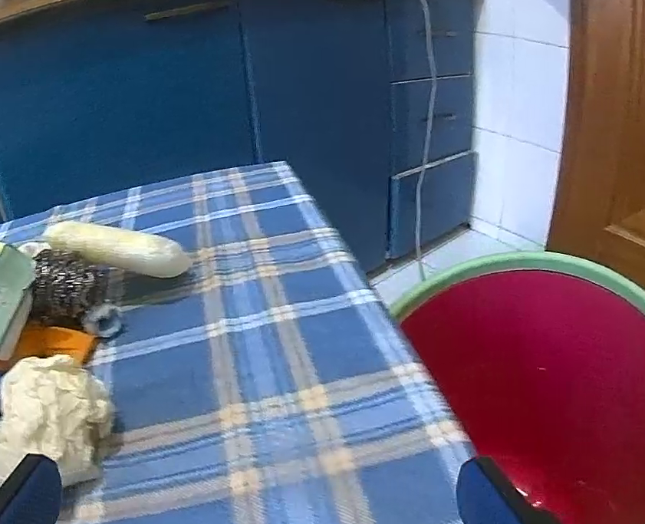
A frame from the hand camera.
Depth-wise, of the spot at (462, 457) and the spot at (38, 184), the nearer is the spot at (462, 457).
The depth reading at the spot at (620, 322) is 31cm.
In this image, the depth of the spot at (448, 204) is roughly 137cm.
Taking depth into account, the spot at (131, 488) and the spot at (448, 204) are 132cm apart.
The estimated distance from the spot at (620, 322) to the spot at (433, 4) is 101cm.
